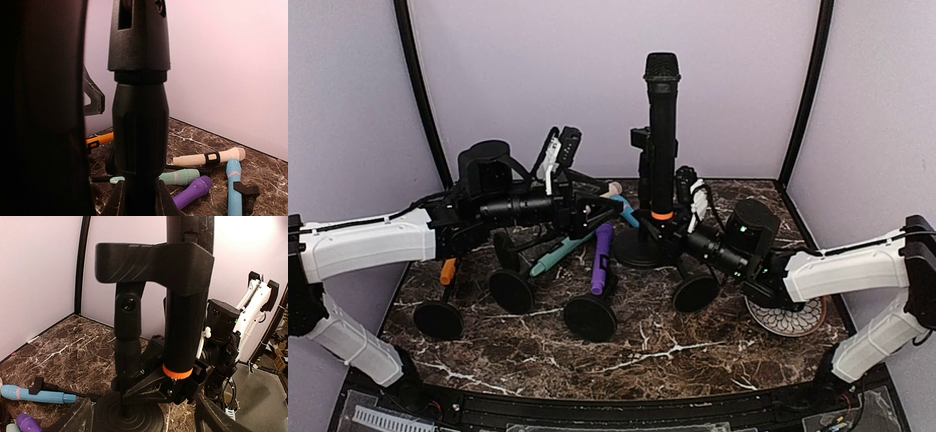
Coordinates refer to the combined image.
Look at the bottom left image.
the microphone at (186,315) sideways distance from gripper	1.3 in right
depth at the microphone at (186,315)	4.6 in
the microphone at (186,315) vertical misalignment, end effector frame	1.8 in up
